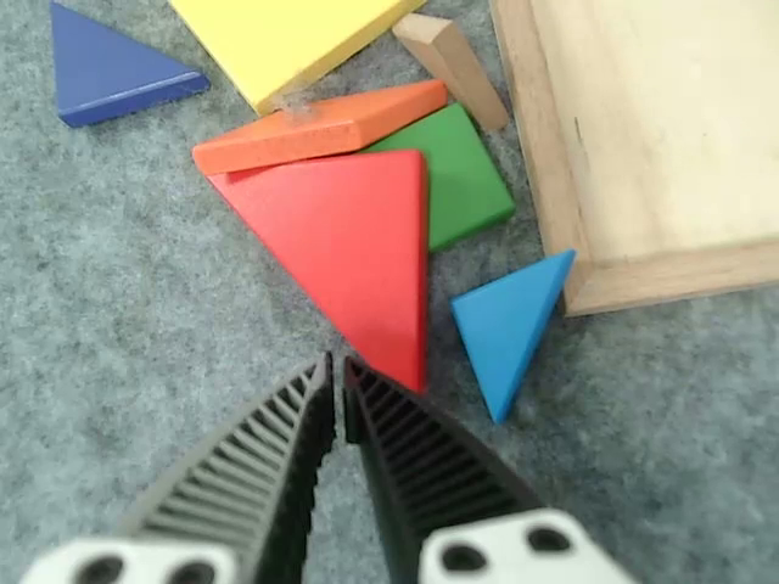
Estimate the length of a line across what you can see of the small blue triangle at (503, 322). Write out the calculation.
Actual span: about 2.4 cm
Endpoints: (452, 300), (541, 339)
Span in pixels = sqrt((541 - 452)^2 + (339 - 300)^2) = 97 px
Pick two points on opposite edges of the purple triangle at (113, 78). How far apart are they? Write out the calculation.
Actual span: about 2.8 cm
Endpoints: (92, 123), (132, 39)
Span in pixels = sqrt((132 - 92)^2 + (123 - 39)^2) = 93 px
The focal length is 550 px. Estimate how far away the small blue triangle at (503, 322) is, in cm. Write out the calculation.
Distance from the camera = focal length * actual span / span in pixels = 550 * 2.4 / 97 = 13.6 cm
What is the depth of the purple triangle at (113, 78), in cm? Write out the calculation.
Distance from the camera = focal length * actual span / span in pixels = 550 * 2.8 / 93 = 16.6 cm
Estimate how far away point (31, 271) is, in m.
0.17
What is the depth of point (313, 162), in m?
0.15
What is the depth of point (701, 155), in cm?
15.2
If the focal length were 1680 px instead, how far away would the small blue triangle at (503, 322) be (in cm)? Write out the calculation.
Distance from the camera = focal length * actual span / span in pixels = 1680 * 2.4 / 97 = 41.6 cm
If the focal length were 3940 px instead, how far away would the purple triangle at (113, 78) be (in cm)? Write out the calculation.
Distance from the camera = focal length * actual span / span in pixels = 3940 * 2.8 / 93 = 118.6 cm
